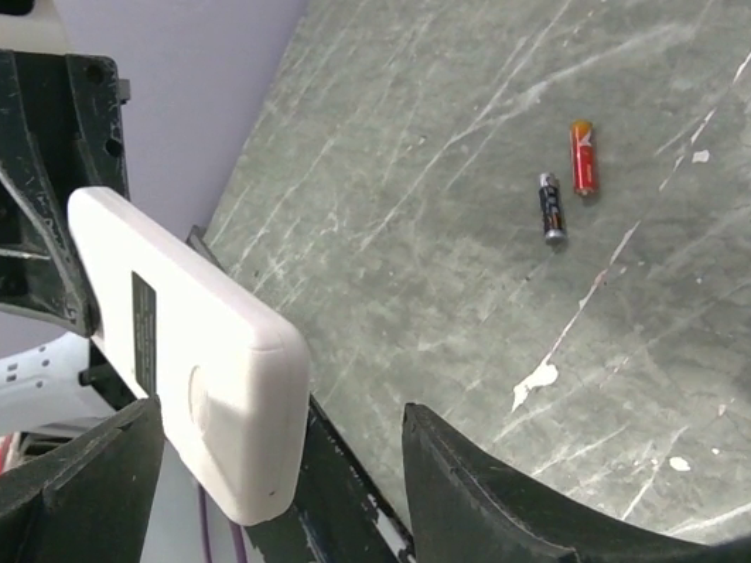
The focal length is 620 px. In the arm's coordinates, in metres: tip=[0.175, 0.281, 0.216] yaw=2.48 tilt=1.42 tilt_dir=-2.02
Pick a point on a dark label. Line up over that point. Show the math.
Dark label: at (144, 293)
Spot straight below the gripper: (280, 413)
Error right in the image ≈ -0.024 m
Error up in the image ≈ 0.036 m
Image right, in the arm's axes = (cos(yaw), sin(yaw)) = (cos(2.48), sin(2.48)) = (-0.789, 0.614)
Image up, in the arm's axes = (-sin(yaw), cos(yaw)) = (-0.614, -0.789)
Move = error right × image right + error up × image up = -0.024 × (-0.789, 0.614) + 0.036 × (-0.614, -0.789) = (-0.003, -0.043) m
Goal = tip + move = (0.175, 0.281) + (-0.003, -0.043) = (0.172, 0.238) m
Distance to move = √((-0.003)² + (-0.043)²) = 0.043 m
Lined up before moving (within 0.02 m)? 0.043 ≥ 0.02, so no
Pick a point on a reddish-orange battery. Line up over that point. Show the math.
Reddish-orange battery: at (581, 128)
Spot straight below the gripper: (280, 413)
Error right in the image ≈ 0.002 m
Error up in the image ≈ 0.198 m
Image right, in the arm's axes = (cos(yaw), sin(yaw)) = (cos(2.48), sin(2.48)) = (-0.789, 0.614)
Image up, in the arm's axes = (-sin(yaw), cos(yaw)) = (-0.614, -0.789)
Move = error right × image right + error up × image up = 0.002 × (-0.789, 0.614) + 0.198 × (-0.614, -0.789) = (-0.123, -0.155) m
Goal = tip + move = (0.175, 0.281) + (-0.123, -0.155) = (0.052, 0.126) m
Distance to move = √((-0.123)² + (-0.155)²) = 0.198 m
Lined up before moving (within 0.02 m)? 0.198 ≥ 0.02, so no
